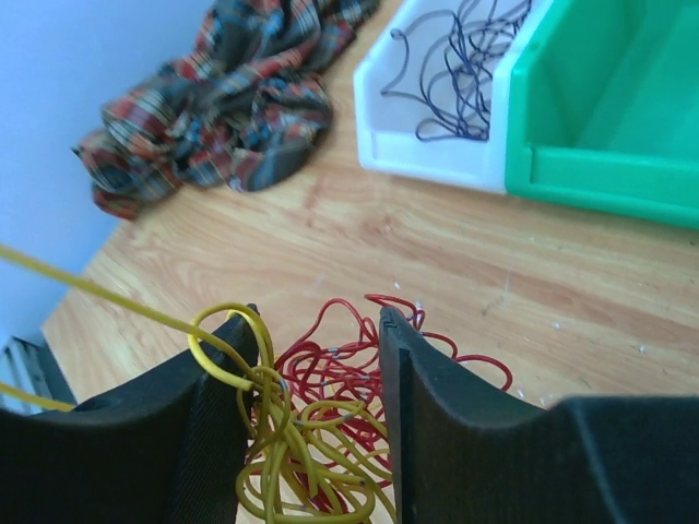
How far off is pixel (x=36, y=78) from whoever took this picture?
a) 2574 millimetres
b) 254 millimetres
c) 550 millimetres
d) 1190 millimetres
c)
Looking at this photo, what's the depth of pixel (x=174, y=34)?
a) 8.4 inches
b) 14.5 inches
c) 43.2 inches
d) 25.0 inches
d)
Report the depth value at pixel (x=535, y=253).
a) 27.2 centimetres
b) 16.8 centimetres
a)
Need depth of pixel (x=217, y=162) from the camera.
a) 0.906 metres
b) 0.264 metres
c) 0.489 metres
c)
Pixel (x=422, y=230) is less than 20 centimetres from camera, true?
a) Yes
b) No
b)
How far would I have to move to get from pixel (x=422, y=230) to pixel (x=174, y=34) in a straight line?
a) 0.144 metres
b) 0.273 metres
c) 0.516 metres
c)
